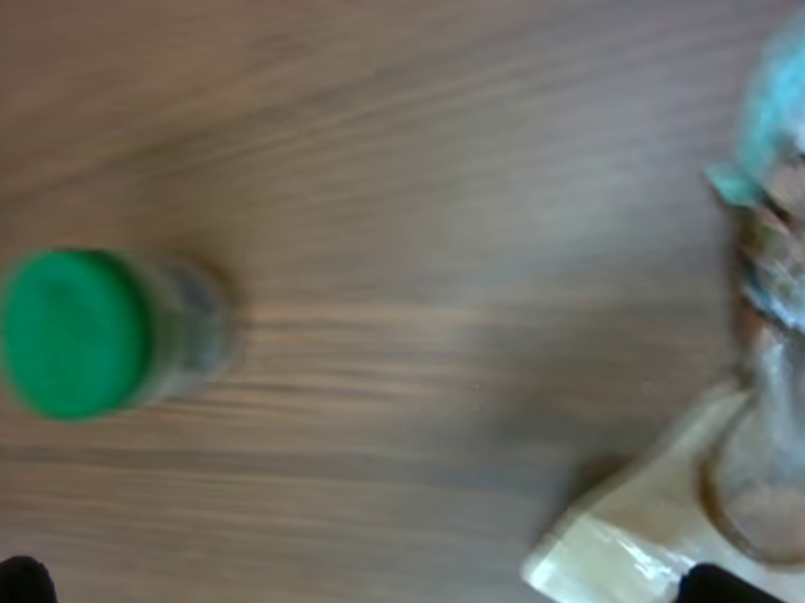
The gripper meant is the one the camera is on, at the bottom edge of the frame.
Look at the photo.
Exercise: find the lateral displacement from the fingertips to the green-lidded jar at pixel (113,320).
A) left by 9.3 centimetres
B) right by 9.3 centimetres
A

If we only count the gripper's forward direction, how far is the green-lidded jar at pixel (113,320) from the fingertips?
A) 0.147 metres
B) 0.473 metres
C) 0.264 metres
A

